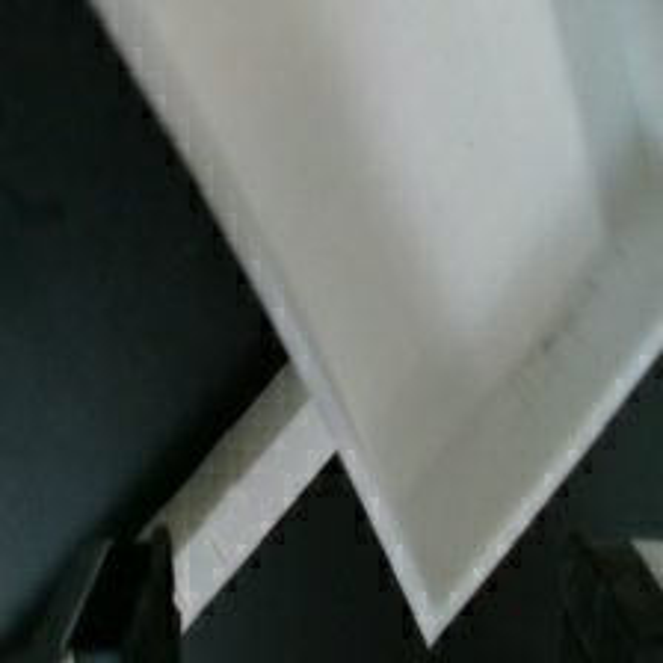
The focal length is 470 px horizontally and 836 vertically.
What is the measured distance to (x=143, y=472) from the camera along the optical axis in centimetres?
20.0

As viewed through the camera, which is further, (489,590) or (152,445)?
(489,590)

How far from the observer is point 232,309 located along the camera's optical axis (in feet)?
0.652

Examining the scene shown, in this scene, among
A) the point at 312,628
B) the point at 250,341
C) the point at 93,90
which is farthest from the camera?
the point at 312,628

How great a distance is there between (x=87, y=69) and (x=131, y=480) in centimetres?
9.4

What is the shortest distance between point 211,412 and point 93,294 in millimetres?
53

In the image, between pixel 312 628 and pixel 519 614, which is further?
pixel 519 614

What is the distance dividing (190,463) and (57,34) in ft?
0.346

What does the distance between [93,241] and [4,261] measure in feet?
0.101

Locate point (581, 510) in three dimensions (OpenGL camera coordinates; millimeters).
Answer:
(147, -62, -282)

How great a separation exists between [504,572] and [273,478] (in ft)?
0.514

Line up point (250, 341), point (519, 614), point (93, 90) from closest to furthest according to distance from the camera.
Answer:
point (93, 90) → point (250, 341) → point (519, 614)

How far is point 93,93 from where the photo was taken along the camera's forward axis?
0.171 meters

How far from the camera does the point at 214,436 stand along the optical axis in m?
0.206

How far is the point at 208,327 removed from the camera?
19.8 cm

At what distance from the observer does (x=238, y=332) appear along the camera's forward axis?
0.660ft

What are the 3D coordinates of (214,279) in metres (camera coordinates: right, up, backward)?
(-0.051, 0.011, -0.195)

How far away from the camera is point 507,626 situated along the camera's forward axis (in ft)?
0.930

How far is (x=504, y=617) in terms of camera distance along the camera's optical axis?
0.282 m

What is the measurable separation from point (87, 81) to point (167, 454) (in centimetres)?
8.9

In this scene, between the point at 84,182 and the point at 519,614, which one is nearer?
the point at 84,182

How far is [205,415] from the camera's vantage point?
8.01 inches

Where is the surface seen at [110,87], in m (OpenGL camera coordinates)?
(-0.082, 0.049, -0.172)
